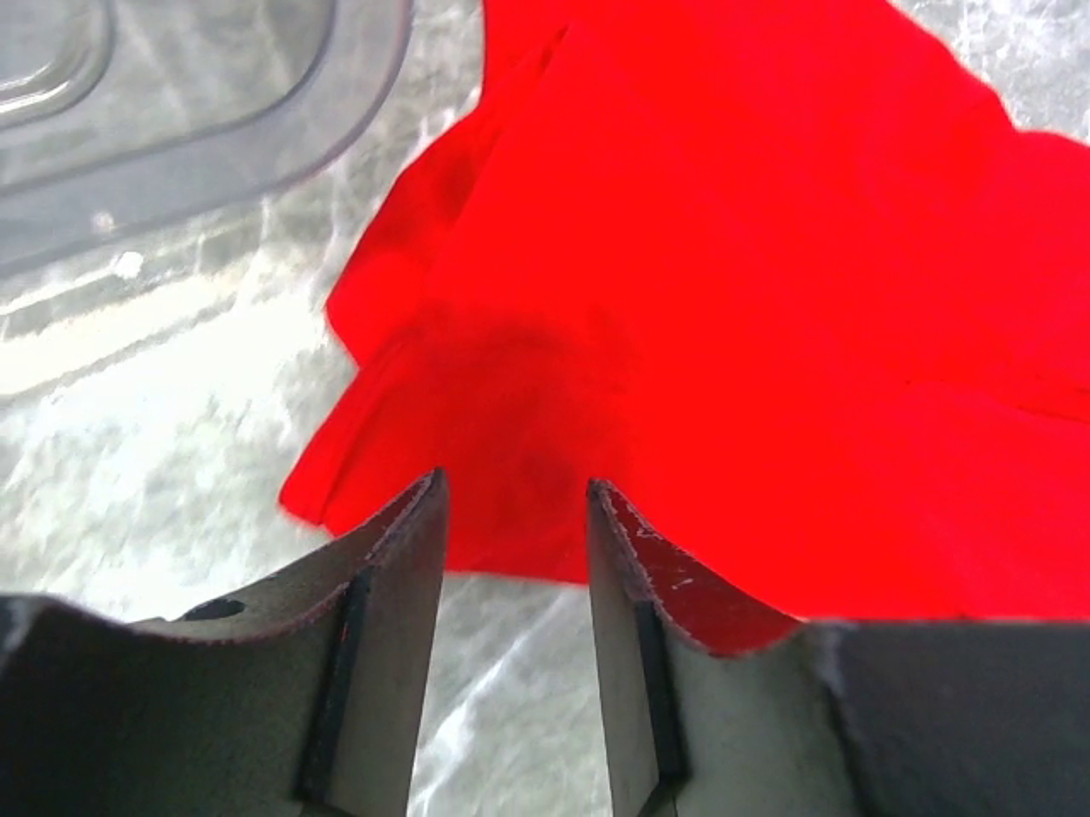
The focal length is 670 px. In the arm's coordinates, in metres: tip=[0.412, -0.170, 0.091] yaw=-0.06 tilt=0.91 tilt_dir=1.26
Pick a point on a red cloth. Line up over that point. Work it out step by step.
Red cloth: at (740, 262)
Going straight down, the gripper lands at: (465, 466)
Gap right in the image ~ 0.091 m
Gap up in the image ~ 0.069 m
Image right, in the arm's axes = (cos(yaw), sin(yaw)) = (cos(-0.06), sin(-0.06)) = (0.998, -0.060)
Image up, in the arm's axes = (-sin(yaw), cos(yaw)) = (0.060, 0.998)
Move = gap right * image right + gap up * image up = 0.091 * (0.998, -0.060) + 0.069 * (0.060, 0.998) = (0.095, 0.063) m
Target = tip + move = (0.412, -0.170) + (0.095, 0.063) = (0.507, -0.107) m
Distance to move = sqrt(0.095**2 + 0.063**2) = 0.114 m
Lined up to begin with (within 0.02 m)? 0.114 >= 0.02, so no
